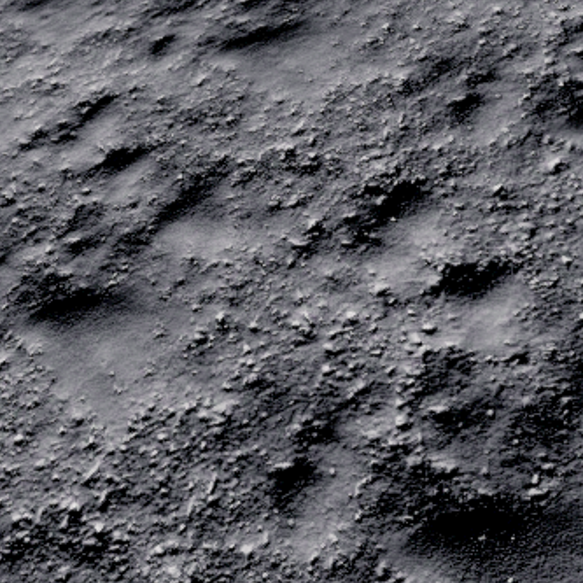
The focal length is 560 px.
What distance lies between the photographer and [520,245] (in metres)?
5.30

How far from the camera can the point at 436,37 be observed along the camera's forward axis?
6456mm

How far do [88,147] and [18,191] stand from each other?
1034 millimetres

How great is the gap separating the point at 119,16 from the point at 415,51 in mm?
4415

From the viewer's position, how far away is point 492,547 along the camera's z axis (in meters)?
4.47

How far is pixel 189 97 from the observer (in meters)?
6.76

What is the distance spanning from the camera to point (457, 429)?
479 centimetres

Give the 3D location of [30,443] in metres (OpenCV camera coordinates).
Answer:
(-2.47, 1.41, 5.23)

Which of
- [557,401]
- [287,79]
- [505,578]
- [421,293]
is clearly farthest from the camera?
[287,79]

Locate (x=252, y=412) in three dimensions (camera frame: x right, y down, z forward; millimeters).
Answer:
(-367, 1014, 5055)

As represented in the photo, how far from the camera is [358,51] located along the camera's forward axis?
6.58 m

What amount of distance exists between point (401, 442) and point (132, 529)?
2322mm

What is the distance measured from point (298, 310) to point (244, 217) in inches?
47.9

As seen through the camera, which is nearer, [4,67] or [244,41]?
[244,41]

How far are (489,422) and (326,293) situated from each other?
167 cm

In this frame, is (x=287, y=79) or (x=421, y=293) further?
(x=287, y=79)

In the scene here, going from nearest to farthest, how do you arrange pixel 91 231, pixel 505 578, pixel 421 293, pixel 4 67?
pixel 505 578
pixel 421 293
pixel 91 231
pixel 4 67

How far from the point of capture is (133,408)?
522 centimetres

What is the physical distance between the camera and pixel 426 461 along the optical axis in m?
4.73

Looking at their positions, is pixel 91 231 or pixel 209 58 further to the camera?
pixel 209 58

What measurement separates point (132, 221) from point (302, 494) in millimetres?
3296

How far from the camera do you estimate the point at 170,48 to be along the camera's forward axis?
284 inches

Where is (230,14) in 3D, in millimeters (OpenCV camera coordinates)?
(-847, -3835, 7255)
